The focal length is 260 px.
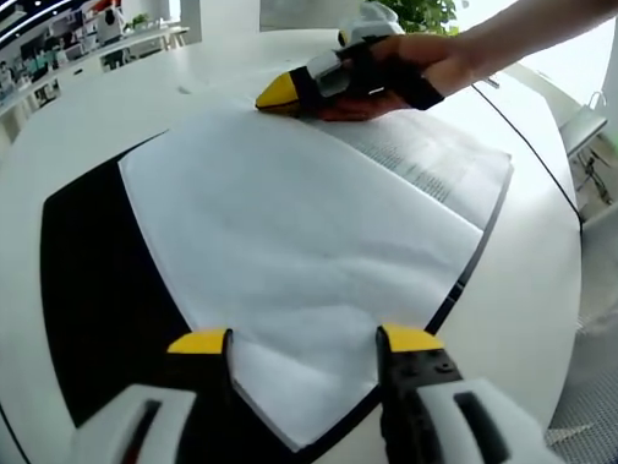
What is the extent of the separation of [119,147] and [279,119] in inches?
7.79

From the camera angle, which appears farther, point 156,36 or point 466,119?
point 156,36

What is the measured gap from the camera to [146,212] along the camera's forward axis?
17.3cm

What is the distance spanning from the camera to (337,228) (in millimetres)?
169

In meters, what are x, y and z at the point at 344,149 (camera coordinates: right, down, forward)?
(0.032, -0.074, 0.223)

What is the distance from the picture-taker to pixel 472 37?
0.524 feet

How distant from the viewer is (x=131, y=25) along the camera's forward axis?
8.814ft

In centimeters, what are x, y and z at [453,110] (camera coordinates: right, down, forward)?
(25.2, -20.3, 35.9)

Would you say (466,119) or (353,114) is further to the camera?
(466,119)

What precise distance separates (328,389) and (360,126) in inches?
9.55

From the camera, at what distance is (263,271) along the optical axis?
0.149 meters

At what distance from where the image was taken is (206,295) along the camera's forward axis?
0.447 feet

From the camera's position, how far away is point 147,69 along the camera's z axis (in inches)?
19.04

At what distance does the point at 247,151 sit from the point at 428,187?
0.534 feet

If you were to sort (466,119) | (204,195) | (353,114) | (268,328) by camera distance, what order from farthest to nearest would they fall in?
(466,119) > (353,114) > (204,195) > (268,328)

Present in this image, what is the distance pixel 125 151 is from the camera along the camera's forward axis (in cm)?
23.0

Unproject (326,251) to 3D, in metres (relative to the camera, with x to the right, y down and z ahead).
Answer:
(0.011, 0.012, 0.159)

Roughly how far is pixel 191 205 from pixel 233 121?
0.125m

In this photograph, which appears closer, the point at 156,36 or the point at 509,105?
the point at 509,105

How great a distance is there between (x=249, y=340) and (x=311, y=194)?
0.368ft

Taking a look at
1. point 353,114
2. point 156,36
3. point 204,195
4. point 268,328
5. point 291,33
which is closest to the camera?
point 268,328

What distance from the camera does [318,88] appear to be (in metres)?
0.234

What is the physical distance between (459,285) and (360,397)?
3.89 inches
